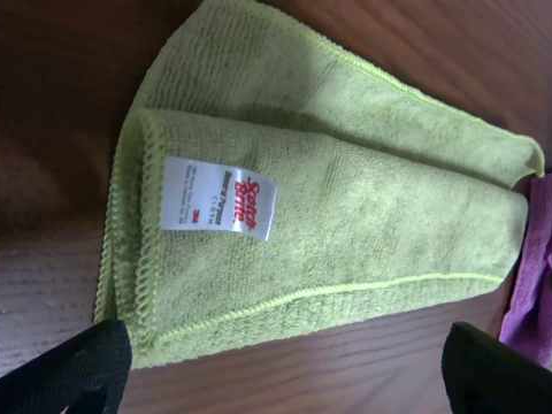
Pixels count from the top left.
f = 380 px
From this view, does the white tag appear narrower than 1 cm? nope
With the white tag as the destination, does the cloth at pixel (x=399, y=222) travel closer to the camera or farther from the camera? closer
Direction check: does moving the white tag to the cloth at pixel (x=399, y=222) mean going left or right in the image? right
